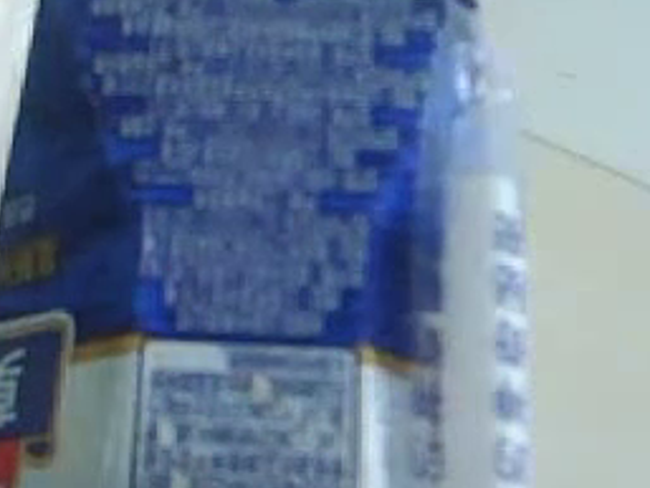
**Question:** Range to the spot at (x=8, y=249)?
[a] 10.3 centimeters
[b] 6.3 centimeters
**Answer:** a

**Question:** Tell me the distance from the viewpoint to the spot at (x=365, y=279).
[a] 3.1 centimeters
[b] 5.5 centimeters
[c] 9.9 centimeters
**Answer:** c

**Question:** Give me the direct distance from the spot at (x=221, y=72) to the spot at (x=410, y=8).
[a] 3.0 centimeters
[b] 1.8 centimeters
**Answer:** b

**Question:** Tell me the distance from the viewpoint to the spot at (x=221, y=72).
[a] 35.5 centimeters
[b] 5.8 centimeters
[c] 19.4 centimeters
[d] 10.6 centimeters
**Answer:** d

**Question:** How far from the camera would you say the spot at (x=94, y=274) is?
[a] 9.8 centimeters
[b] 6.0 centimeters
[c] 25.9 centimeters
[d] 15.9 centimeters
**Answer:** a

